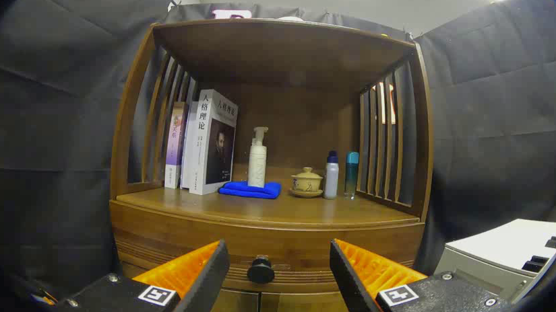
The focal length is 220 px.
Between the white pump bottle @ (258,158) and the countertop stand books @ (207,144), which is at greater depth?
(1) the countertop stand books
(2) the white pump bottle
(2)
Which is further off, point (175,240) or the folded blue cloth @ (250,189)?
(1) point (175,240)
(2) the folded blue cloth @ (250,189)
(2)
Point (257,170) is how far from the camera?
(1) 55.1 cm
(2) 107.0 cm
(1)
Okay, the small lidded teacup @ (307,181) versus point (244,246): which one's closer to the camera?
(1) point (244,246)
(2) the small lidded teacup @ (307,181)
(1)
Estimate how far from the lens point (259,61) is.
(1) 49.0 cm
(2) 288.9 cm
(3) 88.5 cm
(4) 159.9 cm
(1)
